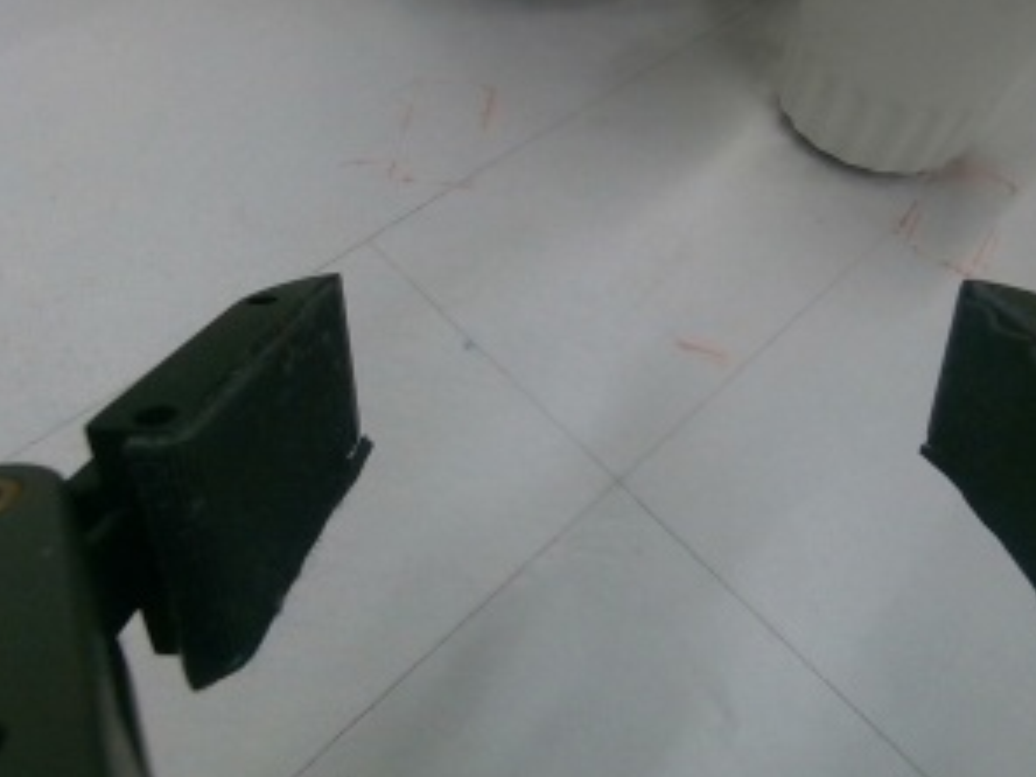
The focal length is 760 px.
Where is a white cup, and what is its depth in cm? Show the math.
Location: (911, 50)
Edge pixels: (785, 73), (1020, 73)
Apparent size = 1020 - 785 = 235 px
Actual size ≈ 6.0 cm
Distance = focal length · actual size / apparent size = 760 · 6.0 / 235 = 19.4 cm
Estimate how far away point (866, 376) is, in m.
0.190
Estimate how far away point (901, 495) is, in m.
0.174
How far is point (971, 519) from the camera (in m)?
0.172
